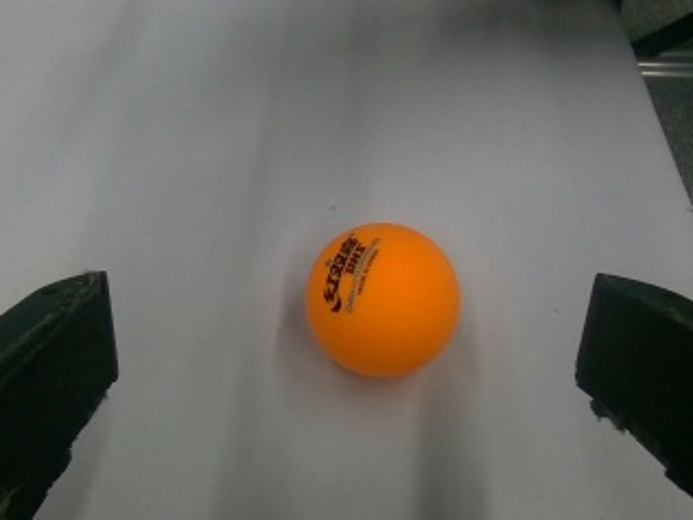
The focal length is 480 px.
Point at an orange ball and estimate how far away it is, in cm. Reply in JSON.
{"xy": [383, 302], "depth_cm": 11.1}
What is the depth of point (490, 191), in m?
0.169
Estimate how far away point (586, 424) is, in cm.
12.9
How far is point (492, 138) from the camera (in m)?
0.180
